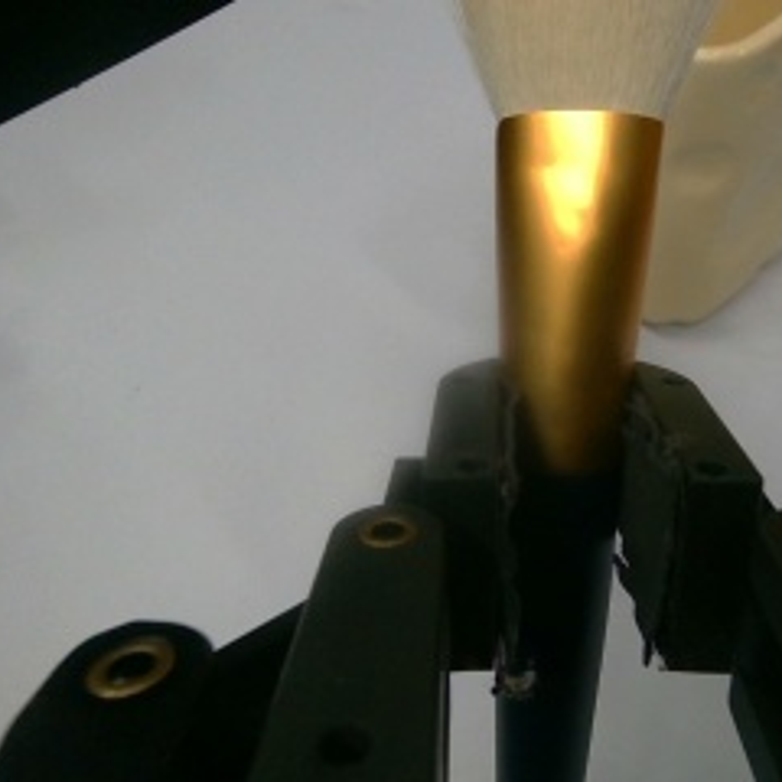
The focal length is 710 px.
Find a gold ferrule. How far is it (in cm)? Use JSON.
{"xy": [575, 154], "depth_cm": 8.1}
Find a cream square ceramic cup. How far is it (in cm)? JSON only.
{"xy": [747, 125], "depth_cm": 18.6}
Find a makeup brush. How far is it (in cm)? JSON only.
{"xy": [581, 60], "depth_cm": 7.8}
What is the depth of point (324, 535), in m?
0.23
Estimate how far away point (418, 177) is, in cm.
32.3
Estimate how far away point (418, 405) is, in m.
0.25
